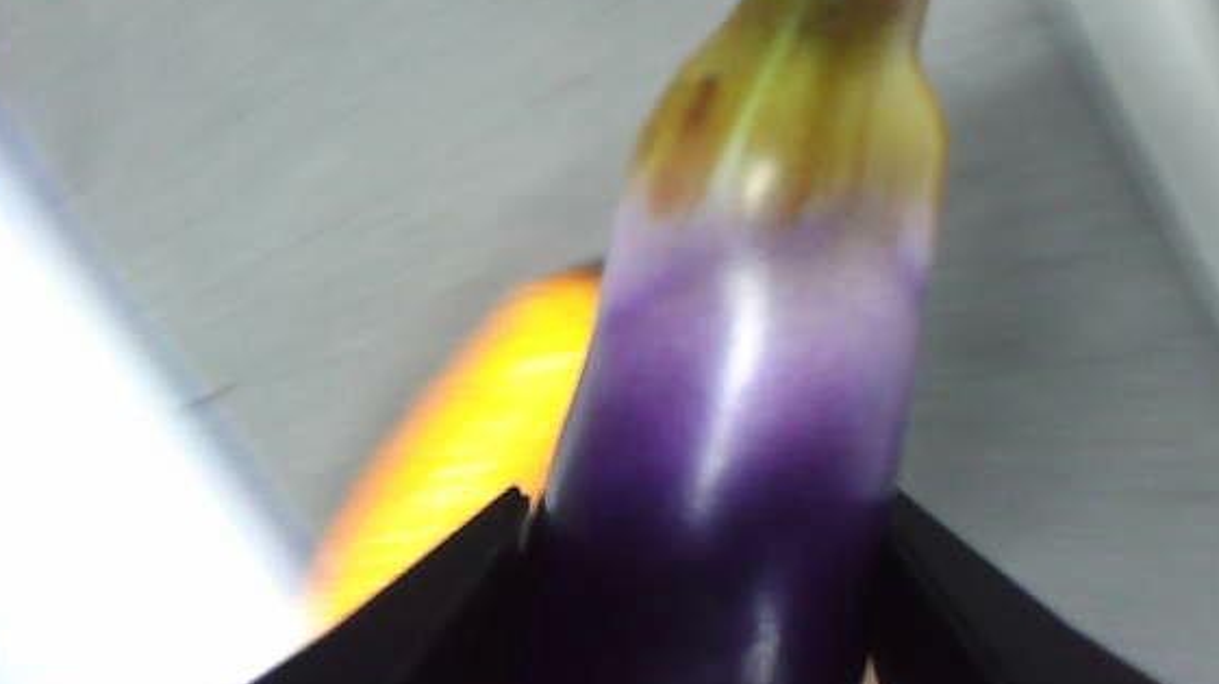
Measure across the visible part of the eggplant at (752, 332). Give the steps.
Real span ≈ 3.2 cm
Edges: (600, 310), (912, 356)
Apparent span = √((912 - 600)² + (356 - 310)²) = 315 px
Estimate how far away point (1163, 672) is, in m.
0.352
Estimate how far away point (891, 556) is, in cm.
10.1
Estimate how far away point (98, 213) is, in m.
0.302
